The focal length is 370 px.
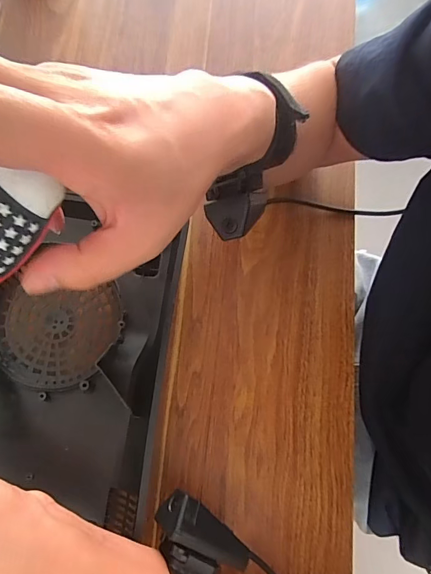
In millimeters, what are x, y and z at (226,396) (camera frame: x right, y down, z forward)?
(7, 109, 347)

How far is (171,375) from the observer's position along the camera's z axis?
1.133 ft

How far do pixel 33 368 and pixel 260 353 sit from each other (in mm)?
216

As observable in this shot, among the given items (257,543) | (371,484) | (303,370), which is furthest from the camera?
(371,484)

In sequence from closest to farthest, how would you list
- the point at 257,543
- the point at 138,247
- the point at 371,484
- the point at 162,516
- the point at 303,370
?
the point at 138,247
the point at 162,516
the point at 257,543
the point at 303,370
the point at 371,484

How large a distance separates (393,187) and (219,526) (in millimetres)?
362

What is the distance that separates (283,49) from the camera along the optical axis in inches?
19.85

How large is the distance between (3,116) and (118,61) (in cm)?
45.1

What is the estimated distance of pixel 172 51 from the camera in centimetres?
49.5

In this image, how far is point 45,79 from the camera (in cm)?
13.7

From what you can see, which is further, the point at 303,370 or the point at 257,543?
the point at 303,370

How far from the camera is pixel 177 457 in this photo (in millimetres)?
318

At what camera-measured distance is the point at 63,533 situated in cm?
18.0

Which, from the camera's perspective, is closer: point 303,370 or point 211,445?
point 211,445

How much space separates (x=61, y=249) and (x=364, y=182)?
1.154 ft

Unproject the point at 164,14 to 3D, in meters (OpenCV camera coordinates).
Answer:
(-0.072, -0.330, 0.510)

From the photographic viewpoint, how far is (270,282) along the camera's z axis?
0.399 m

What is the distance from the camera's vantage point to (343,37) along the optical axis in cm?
51.7

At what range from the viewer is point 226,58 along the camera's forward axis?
19.52 inches

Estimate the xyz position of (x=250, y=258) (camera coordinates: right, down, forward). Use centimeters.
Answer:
(3.1, -2.3, 40.5)

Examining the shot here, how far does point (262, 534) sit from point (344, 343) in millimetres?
197

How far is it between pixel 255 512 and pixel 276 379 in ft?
0.403

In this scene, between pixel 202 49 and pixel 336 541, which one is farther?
pixel 202 49
